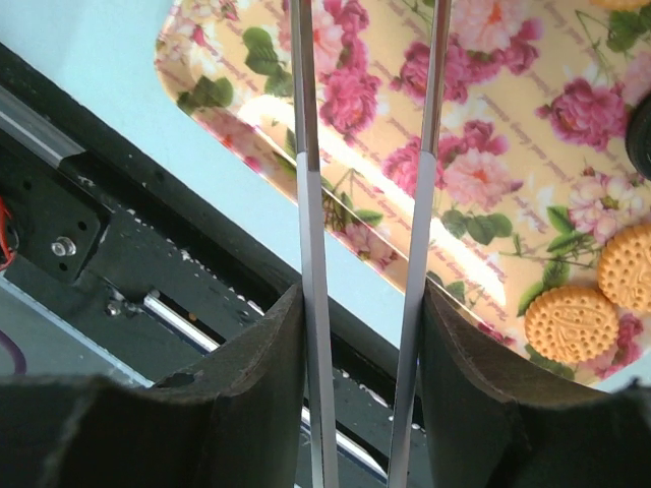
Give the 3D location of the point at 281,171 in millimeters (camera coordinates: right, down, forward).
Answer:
(-23, -39, 239)

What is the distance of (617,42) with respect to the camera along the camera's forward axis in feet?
0.574

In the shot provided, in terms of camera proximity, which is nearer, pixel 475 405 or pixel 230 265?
pixel 475 405

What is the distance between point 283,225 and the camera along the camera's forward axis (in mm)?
263

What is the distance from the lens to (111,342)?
336 mm

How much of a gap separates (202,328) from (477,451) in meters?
0.277

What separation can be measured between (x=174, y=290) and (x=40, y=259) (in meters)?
0.093

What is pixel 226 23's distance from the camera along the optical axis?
0.221m

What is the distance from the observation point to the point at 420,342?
12.2 centimetres

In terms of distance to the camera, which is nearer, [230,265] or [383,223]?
[383,223]

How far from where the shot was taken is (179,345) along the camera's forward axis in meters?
0.320

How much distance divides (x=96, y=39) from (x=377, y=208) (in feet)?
0.580

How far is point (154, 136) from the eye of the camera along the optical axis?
262 millimetres

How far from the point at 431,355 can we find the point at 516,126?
145 millimetres

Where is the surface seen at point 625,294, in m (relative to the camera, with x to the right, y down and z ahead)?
(0.153, 0.026, 0.209)

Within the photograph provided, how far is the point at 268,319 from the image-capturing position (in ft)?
0.369

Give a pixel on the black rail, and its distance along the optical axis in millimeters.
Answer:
[136,276], 307 millimeters

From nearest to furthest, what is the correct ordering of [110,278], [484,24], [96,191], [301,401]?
[301,401]
[484,24]
[96,191]
[110,278]
